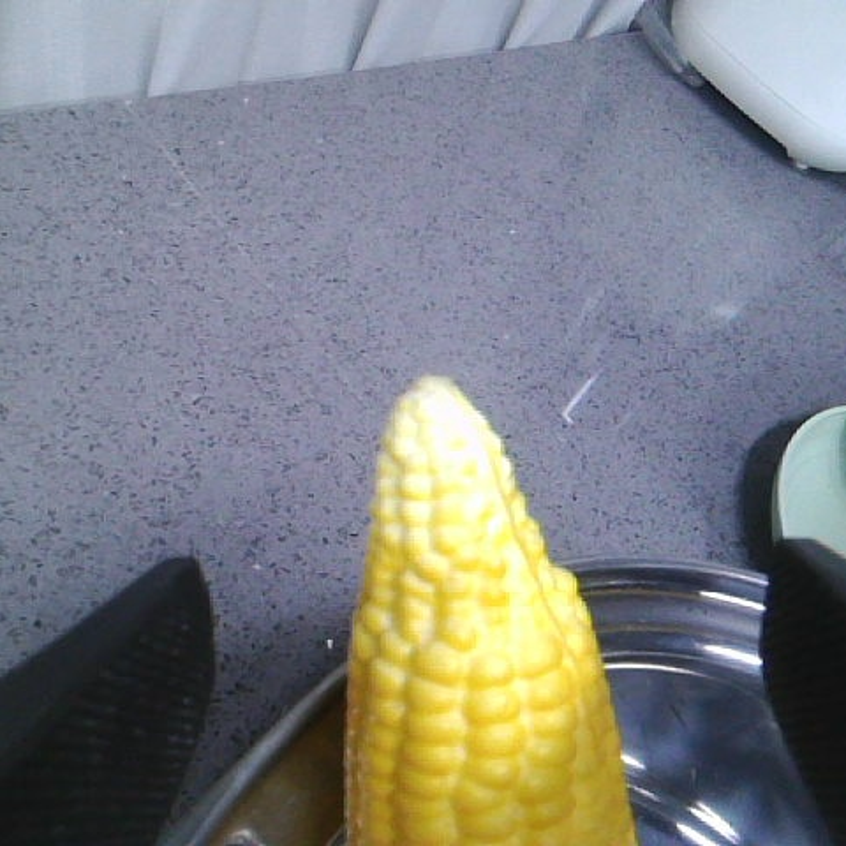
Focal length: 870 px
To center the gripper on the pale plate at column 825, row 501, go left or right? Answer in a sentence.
In the photo, the pale plate at column 825, row 501 is found to the right of the gripper.
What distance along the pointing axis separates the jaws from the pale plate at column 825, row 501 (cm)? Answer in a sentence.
The along-axis distance from the fingertips to the pale plate at column 825, row 501 works out to 26.8 cm.
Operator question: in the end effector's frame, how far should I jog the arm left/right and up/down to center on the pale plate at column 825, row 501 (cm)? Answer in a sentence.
The alignment correction needed for the pale plate at column 825, row 501 in the tool frame is 16.7 cm right and 13.7 cm down.
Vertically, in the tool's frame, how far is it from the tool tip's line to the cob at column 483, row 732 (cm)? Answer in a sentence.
To bring the jaws onto the cob at column 483, row 732 vertically in the wrist view, the gripper should travel 1.4 cm down.
